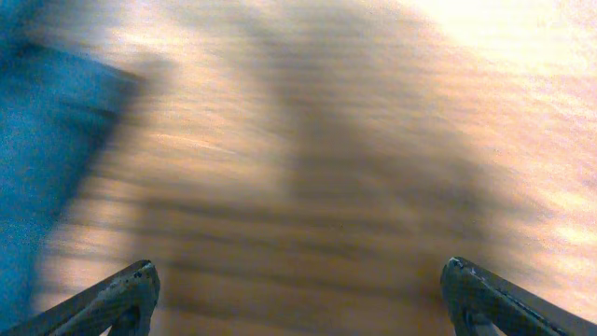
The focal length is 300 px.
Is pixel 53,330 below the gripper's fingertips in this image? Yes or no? yes
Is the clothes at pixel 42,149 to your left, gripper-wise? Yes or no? yes
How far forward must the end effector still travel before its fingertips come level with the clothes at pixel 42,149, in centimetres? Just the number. 3.6
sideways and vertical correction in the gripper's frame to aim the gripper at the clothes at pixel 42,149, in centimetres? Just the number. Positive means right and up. -9.9, 2.8
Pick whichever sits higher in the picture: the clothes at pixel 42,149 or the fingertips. the clothes at pixel 42,149
